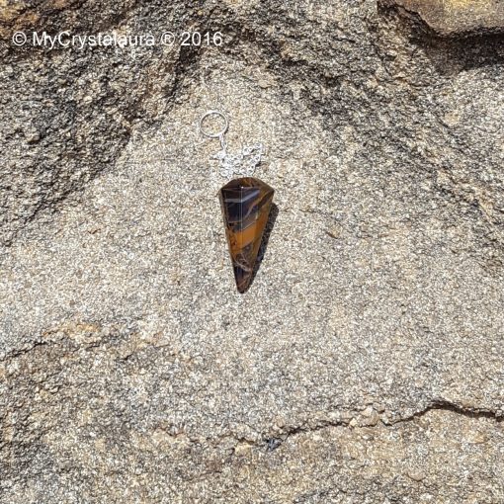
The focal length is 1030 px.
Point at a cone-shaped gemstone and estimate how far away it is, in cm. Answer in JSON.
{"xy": [245, 223], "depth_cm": 35.5}
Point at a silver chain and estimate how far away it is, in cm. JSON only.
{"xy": [236, 159], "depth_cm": 37.0}
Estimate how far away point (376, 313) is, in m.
0.352
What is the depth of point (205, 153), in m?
0.372
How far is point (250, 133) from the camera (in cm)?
37.4
